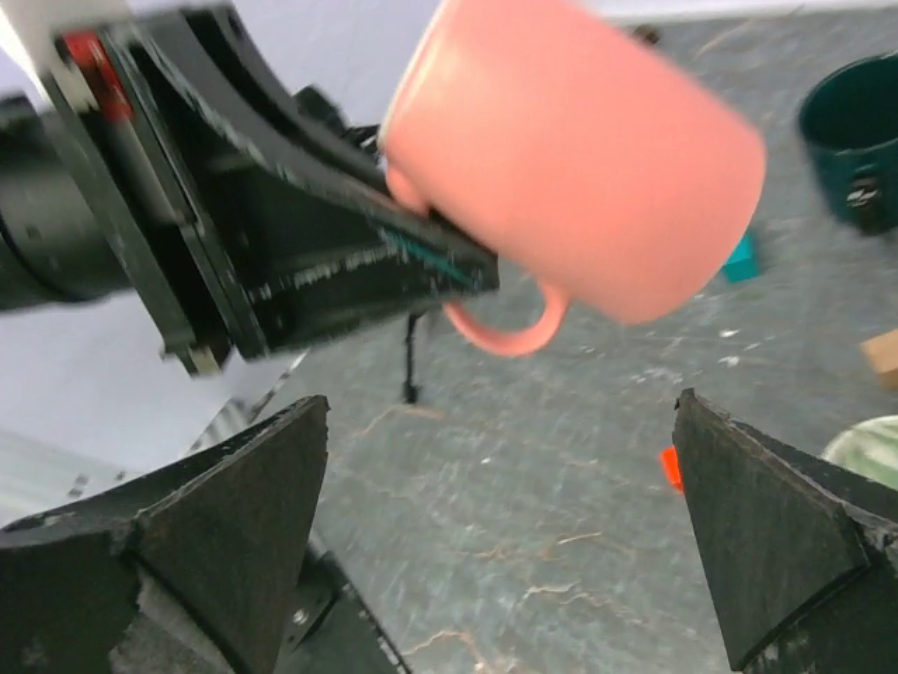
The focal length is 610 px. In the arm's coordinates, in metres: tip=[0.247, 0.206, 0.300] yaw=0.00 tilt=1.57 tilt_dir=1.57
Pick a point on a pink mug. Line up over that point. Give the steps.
Pink mug: pixel (574, 155)
Spot straight below the gripper: (785, 641)
Error right in the image ~ 0.033 m, after correcting for the viewing angle (in raw pixels, the point is left of the landing spot)
Error up in the image ~ 0.063 m
Image right, in the arm's axes = (cos(yaw), sin(yaw)) = (cos(0.00), sin(0.00)) = (1.000, 0.000)
Image up, in the arm's axes = (-sin(yaw), cos(yaw)) = (0.000, 1.000)
Move = error right * image right + error up * image up = 0.033 * (1.000, 0.000) + 0.063 * (0.000, 1.000) = (0.033, 0.063) m
Target = tip + move = (0.247, 0.206) + (0.033, 0.063) = (0.280, 0.269) m
Distance to move = sqrt(0.033**2 + 0.063**2) = 0.071 m
Already lined up (within 0.02 m)? 0.071 >= 0.02, so no
